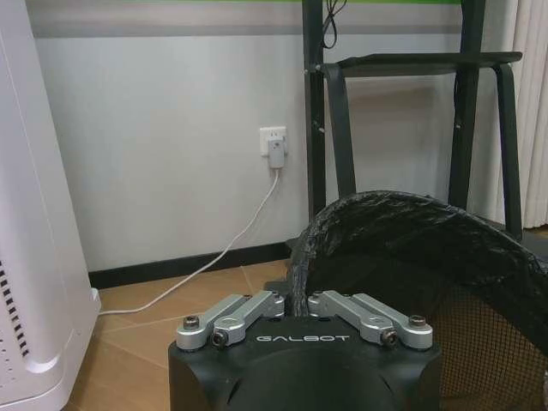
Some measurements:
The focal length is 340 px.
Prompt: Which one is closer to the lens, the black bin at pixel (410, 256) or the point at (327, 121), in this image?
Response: the black bin at pixel (410, 256)

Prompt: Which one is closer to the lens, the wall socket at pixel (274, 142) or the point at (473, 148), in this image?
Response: the wall socket at pixel (274, 142)

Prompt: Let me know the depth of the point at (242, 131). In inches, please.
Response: about 39.1 inches

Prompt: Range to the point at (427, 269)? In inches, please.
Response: about 11.8 inches

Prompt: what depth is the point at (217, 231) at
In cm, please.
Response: about 104.8 centimetres

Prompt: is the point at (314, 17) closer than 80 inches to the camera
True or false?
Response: true

